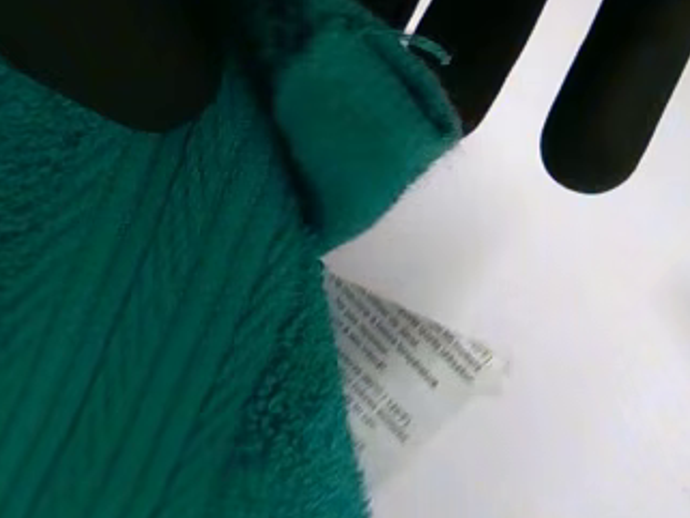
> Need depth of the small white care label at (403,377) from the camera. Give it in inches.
8.7 inches, roughly.
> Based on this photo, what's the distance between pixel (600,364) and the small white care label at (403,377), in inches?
3.2 inches or so.
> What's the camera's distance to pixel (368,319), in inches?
Around 8.8 inches.
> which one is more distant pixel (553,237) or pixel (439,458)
Pixel (553,237) is further away.
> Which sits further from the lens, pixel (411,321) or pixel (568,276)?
Pixel (568,276) is farther.
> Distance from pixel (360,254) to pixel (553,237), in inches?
Close to 3.4 inches.
